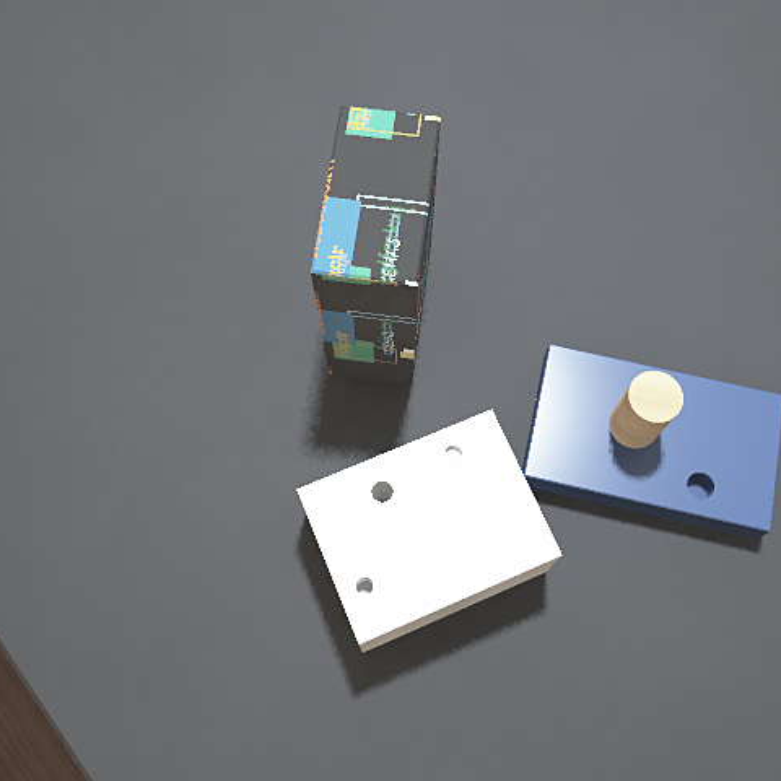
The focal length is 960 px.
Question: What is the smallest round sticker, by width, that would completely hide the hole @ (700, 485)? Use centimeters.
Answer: about 1.0 centimeters

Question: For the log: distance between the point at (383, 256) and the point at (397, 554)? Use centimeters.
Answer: about 9.6 centimeters

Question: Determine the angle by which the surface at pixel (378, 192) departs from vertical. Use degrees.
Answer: about 90°

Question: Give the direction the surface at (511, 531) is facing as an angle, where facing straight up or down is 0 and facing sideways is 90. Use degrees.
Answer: about 0°

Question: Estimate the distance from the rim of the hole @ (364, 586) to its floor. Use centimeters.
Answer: about 0.9 centimeters

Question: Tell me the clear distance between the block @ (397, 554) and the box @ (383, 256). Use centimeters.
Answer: about 3.0 centimeters

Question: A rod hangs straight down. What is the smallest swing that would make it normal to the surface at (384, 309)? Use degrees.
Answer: about 90°

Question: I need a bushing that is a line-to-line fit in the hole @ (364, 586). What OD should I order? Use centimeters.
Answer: about 0.6 centimeters

